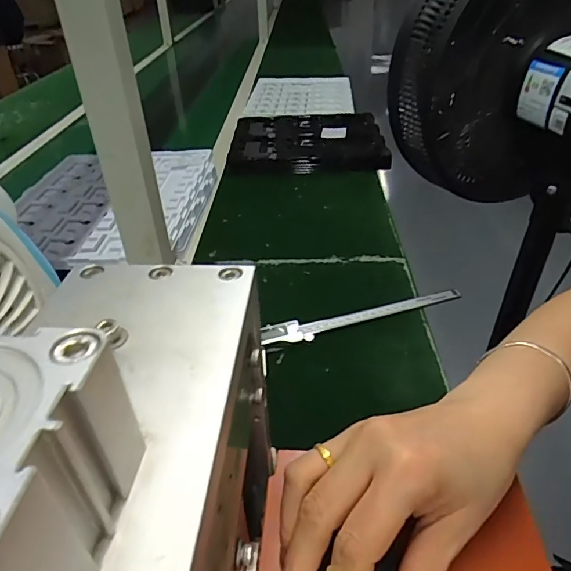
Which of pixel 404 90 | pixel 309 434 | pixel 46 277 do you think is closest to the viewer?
pixel 46 277

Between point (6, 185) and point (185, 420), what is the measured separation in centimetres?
100.5

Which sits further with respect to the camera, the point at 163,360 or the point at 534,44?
the point at 534,44

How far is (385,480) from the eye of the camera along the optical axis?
19.7 cm

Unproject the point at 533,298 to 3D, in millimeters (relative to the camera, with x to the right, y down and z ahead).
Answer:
(341, 18, 639)

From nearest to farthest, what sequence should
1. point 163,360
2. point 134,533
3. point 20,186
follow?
point 134,533, point 163,360, point 20,186

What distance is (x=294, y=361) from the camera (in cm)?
48.7

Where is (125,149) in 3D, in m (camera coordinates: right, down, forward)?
(-0.155, -0.131, 0.449)

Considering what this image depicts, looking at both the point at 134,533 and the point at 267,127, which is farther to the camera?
the point at 267,127

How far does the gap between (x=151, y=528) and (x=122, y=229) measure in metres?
0.427

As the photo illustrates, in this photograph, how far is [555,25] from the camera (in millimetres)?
491

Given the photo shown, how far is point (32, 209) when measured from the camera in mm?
748

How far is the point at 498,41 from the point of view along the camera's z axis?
0.541m

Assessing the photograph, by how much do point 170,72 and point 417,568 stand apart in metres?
2.423

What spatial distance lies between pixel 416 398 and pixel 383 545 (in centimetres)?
28.6

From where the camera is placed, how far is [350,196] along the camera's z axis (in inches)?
31.52

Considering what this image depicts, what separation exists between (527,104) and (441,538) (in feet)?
1.627

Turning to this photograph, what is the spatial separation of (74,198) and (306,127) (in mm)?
524

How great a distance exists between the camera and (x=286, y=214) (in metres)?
0.764

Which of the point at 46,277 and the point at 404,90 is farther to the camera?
the point at 404,90

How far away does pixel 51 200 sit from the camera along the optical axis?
30.40 inches

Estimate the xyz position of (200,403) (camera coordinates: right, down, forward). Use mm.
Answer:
(-26, 35, 139)

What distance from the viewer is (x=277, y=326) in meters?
0.514
